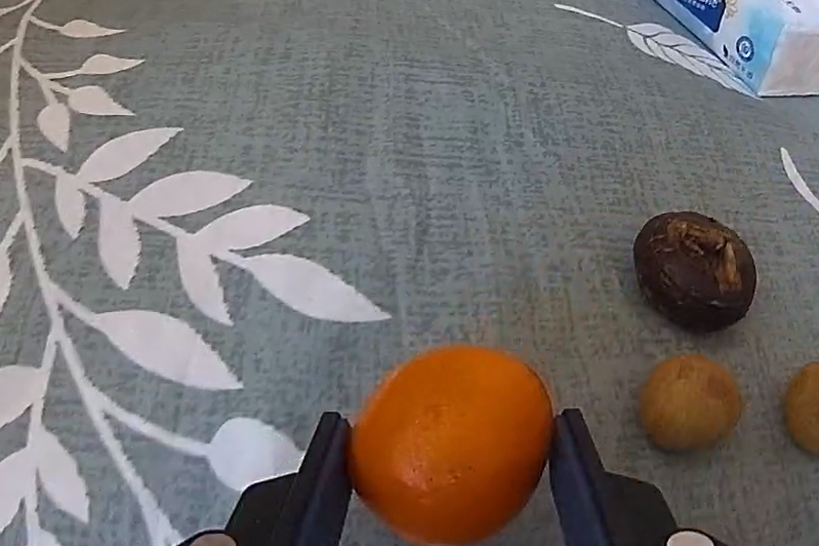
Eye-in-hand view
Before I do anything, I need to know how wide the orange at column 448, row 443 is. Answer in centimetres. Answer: 3.9 centimetres
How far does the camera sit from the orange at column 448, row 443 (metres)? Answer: 0.105 metres
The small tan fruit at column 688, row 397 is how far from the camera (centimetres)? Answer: 14.5 centimetres
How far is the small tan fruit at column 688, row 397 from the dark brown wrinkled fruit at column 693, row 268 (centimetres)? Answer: 4.5 centimetres
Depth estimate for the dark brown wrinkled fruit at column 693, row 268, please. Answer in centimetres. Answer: 17.4 centimetres
